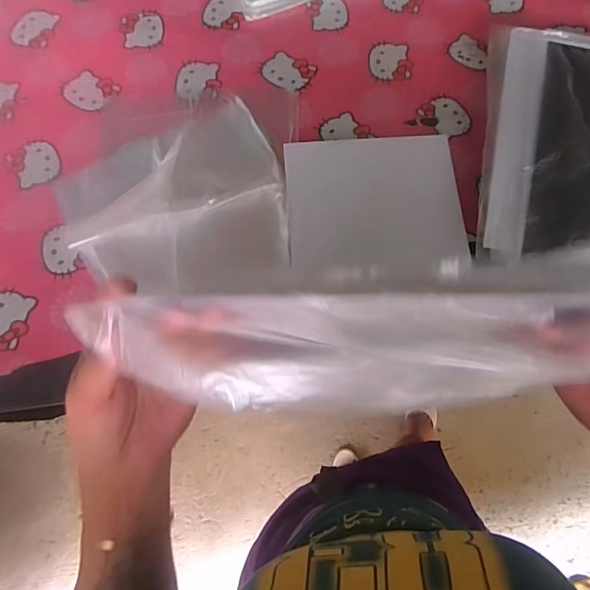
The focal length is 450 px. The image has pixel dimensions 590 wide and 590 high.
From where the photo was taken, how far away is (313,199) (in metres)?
0.66

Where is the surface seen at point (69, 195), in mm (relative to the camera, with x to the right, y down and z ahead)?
(-335, -151, 745)

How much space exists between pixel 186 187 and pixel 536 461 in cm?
133.6

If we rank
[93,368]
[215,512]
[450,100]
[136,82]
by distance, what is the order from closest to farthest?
[93,368] → [450,100] → [136,82] → [215,512]

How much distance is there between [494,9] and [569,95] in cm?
28.6

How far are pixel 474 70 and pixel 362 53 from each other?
19.6 cm

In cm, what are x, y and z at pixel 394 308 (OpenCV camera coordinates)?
(5.0, 0.7, 21.5)

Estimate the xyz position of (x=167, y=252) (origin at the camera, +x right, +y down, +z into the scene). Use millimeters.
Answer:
(-173, -60, 670)

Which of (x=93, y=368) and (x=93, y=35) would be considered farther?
(x=93, y=35)

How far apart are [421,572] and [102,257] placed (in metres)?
0.57

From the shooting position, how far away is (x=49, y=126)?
794 millimetres

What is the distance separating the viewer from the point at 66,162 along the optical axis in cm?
76.5

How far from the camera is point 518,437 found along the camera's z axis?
4.476 ft

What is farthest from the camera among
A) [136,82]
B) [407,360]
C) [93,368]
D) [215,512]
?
[215,512]

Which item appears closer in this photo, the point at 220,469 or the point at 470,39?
the point at 470,39

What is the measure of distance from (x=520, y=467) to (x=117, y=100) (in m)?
1.46

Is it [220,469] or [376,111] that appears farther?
[220,469]

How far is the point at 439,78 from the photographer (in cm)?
73.6

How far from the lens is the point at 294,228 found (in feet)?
2.17

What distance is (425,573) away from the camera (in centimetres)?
27.2

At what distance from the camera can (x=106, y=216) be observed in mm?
679

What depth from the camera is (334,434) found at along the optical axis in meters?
1.44

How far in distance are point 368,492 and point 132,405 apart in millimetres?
295
